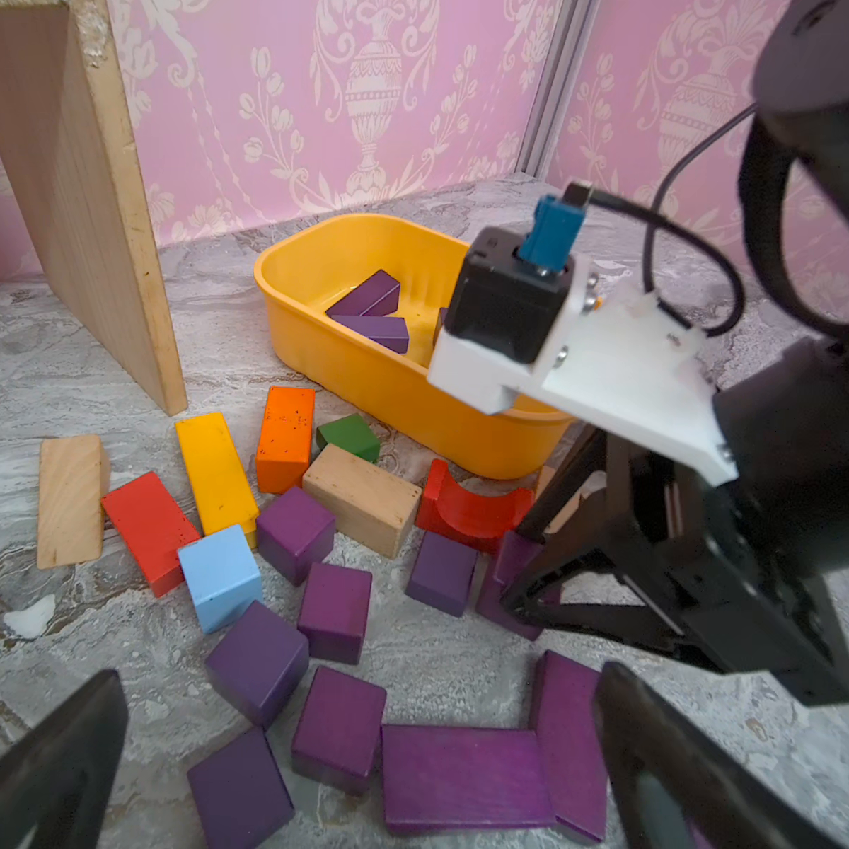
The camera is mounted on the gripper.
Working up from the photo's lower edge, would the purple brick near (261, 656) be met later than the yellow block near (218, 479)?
No.
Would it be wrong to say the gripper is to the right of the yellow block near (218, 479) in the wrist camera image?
No.
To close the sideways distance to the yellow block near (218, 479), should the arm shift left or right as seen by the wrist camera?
Left.
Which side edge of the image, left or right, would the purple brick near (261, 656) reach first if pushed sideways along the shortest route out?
Left.
